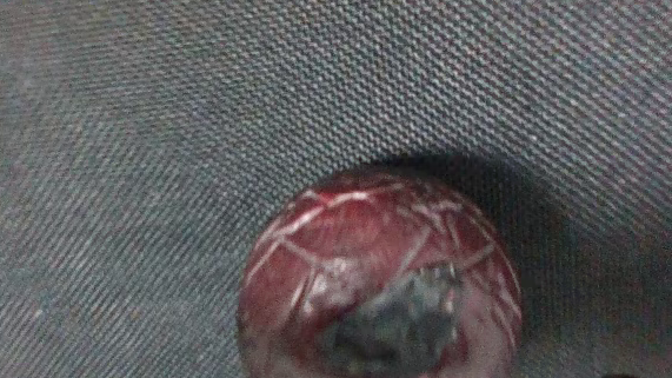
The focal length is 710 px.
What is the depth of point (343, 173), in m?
0.146
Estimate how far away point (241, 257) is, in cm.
18.3
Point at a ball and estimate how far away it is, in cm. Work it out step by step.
Location: (381, 340)
Edges: (241, 291), (519, 335)
Apparent size = √((519 - 241)² + (335 - 291)²) = 281 px
Physical size ≈ 5.5 cm
Distance = focal length × physical size / apparent size = 710 × 5.5 / 281 = 13.9 cm
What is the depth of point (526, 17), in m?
0.151
